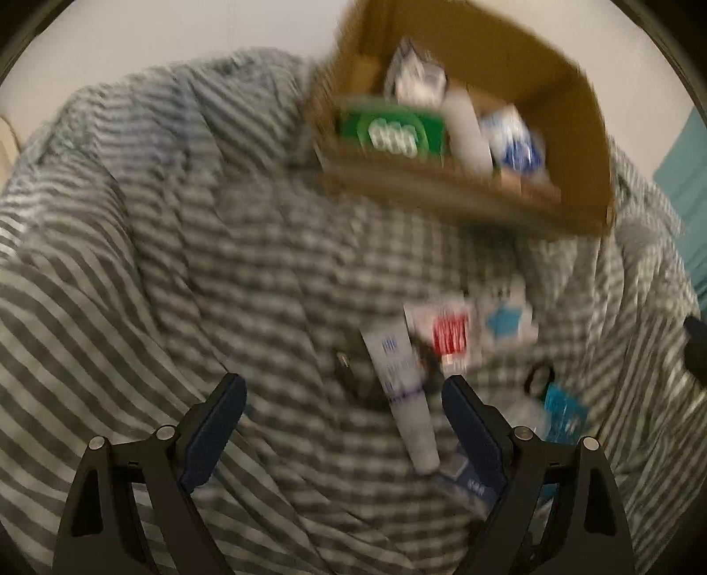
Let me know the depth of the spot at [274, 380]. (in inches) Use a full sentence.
From the lens, the spot at [274, 380] is about 7.0 in away.
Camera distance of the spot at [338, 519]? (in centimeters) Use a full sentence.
The spot at [338, 519] lies at roughly 13.5 cm from the camera.
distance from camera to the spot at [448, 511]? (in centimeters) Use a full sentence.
Looking through the camera, the spot at [448, 511] is about 14.6 cm away.
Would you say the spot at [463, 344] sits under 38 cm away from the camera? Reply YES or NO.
YES
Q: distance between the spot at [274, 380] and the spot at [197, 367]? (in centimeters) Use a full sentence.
Taking depth into account, the spot at [274, 380] and the spot at [197, 367] are 6.0 cm apart.
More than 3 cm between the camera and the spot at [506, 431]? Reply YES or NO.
YES
